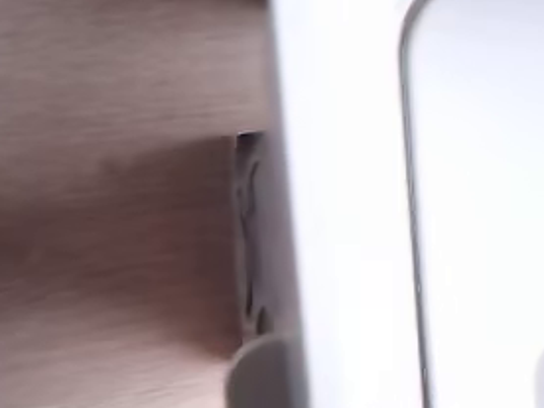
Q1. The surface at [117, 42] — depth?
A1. About 77.3 cm.

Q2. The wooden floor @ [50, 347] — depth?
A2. About 76.7 cm.

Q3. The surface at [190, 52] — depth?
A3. About 77.9 cm.

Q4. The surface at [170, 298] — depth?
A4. About 78.2 cm.

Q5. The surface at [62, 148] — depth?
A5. About 76.8 cm.

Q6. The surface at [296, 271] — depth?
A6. About 10.5 cm.

